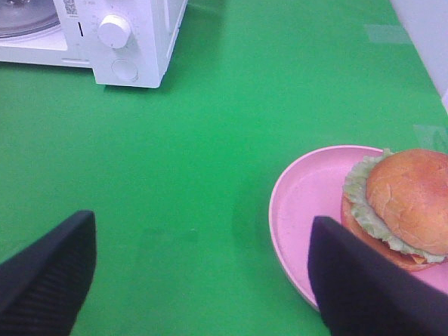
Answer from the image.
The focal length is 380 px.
1. Compute the distance along the gripper's forward axis from the finger tips to the burger near x=406, y=204. (Unit: centimetres) Round it.
Around 18 centimetres
2. Compute the distance along the gripper's forward axis from the finger tips to the round pink plate near x=305, y=200. (Unit: centimetres) Round it.
Around 26 centimetres
3. how much do we shift the wrist sideways to center the fingers on the round pink plate near x=305, y=200
(Unit: centimetres) Round it.
11 centimetres right
4. Relative to where the hand is now, is the burger near x=406, y=204 left or right?
Right
